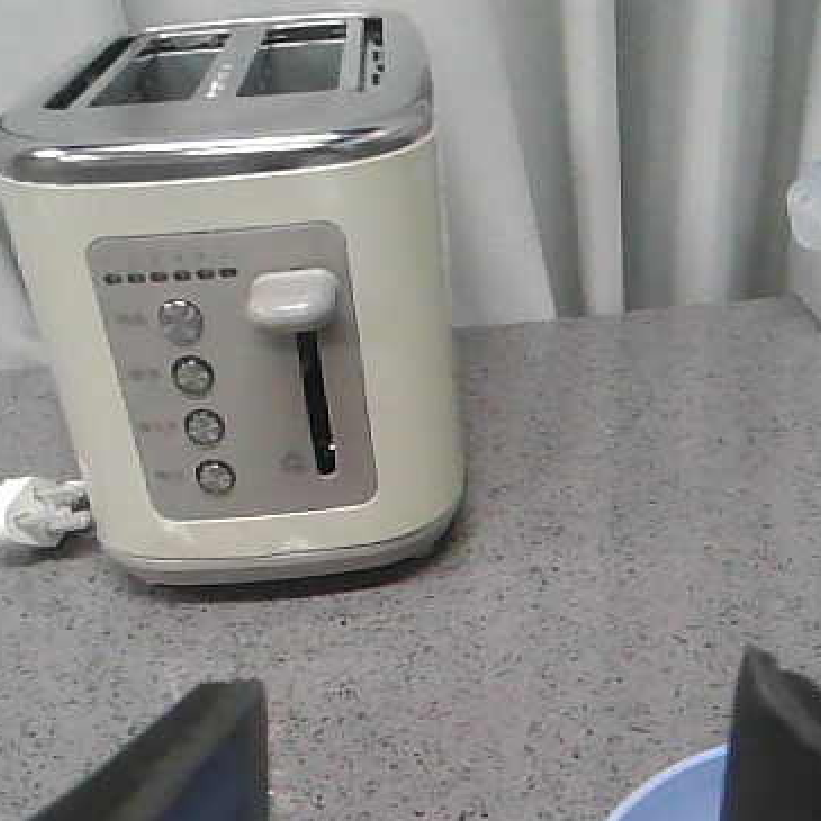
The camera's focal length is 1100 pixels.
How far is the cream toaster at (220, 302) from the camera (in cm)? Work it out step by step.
Actual size ≈ 14.1 cm
Edge pixels: (36, 318), (444, 283)
Size in the image = sqrt((444 - 36)^2 + (318 - 283)^2) = 409 px
Distance from the camera = focal length * actual size / size in the image = 1100 * 14.1 / 409 = 37.9 cm
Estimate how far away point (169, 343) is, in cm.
37.4
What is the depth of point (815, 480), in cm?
49.4
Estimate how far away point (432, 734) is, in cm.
37.5
